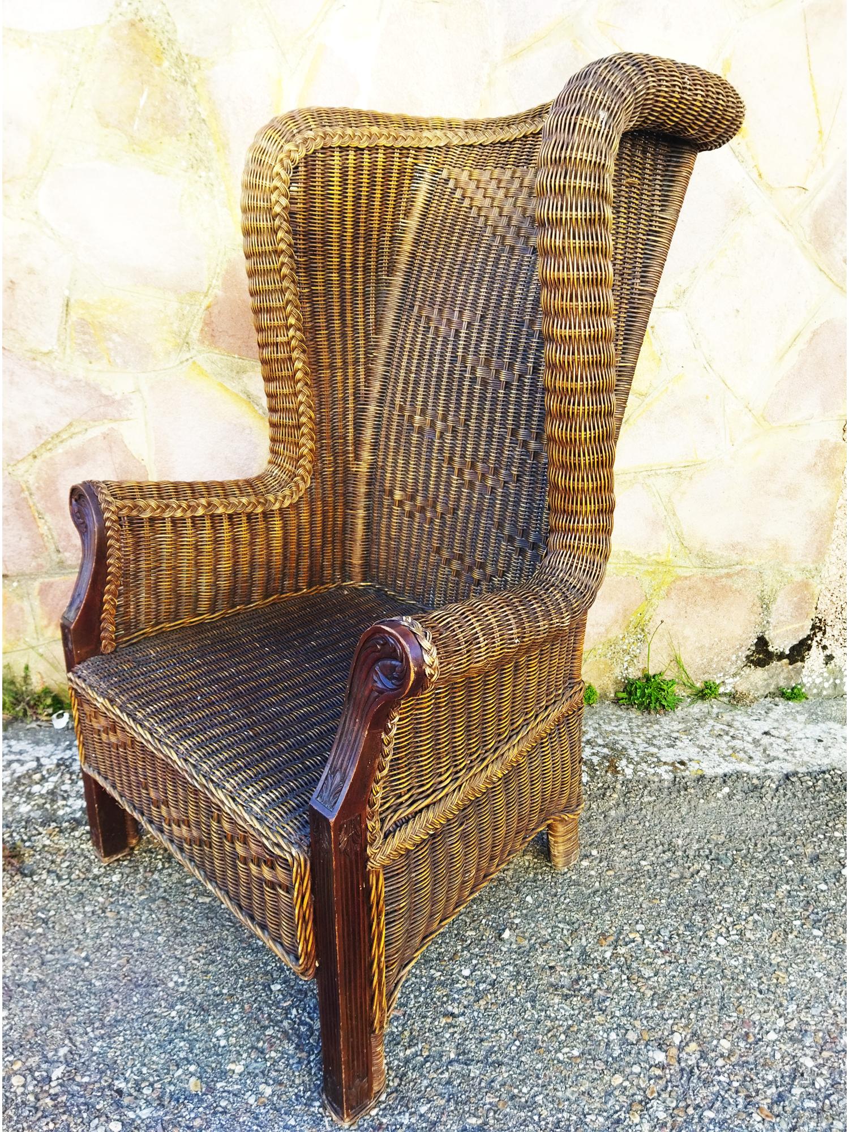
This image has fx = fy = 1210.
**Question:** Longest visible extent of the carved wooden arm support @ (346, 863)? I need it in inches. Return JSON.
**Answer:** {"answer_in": 19.8}

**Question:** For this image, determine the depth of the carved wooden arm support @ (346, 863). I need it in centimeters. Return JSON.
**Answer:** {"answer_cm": 123.7}

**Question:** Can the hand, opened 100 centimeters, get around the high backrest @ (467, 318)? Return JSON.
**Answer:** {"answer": true}

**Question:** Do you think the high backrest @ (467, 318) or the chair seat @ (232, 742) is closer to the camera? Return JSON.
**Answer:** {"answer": "chair seat"}

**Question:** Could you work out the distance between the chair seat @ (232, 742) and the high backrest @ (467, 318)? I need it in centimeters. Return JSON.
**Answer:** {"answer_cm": 62.9}

